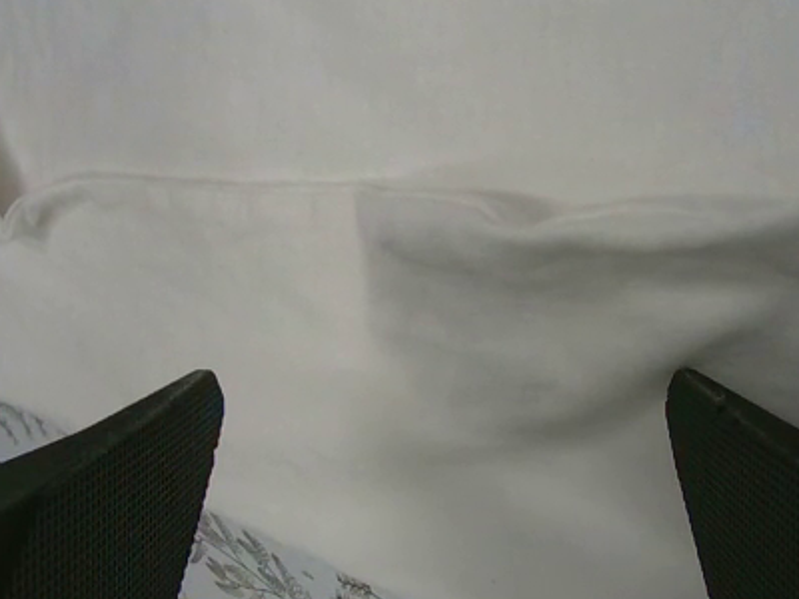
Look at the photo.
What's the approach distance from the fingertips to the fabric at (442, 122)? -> 6.1 centimetres or so.
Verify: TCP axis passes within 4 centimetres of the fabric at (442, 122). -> yes
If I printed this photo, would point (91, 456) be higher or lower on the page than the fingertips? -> Point (91, 456) is lower in the photo.
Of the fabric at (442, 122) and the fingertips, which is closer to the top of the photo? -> The fabric at (442, 122) is closer to the top edge than the fingertips.
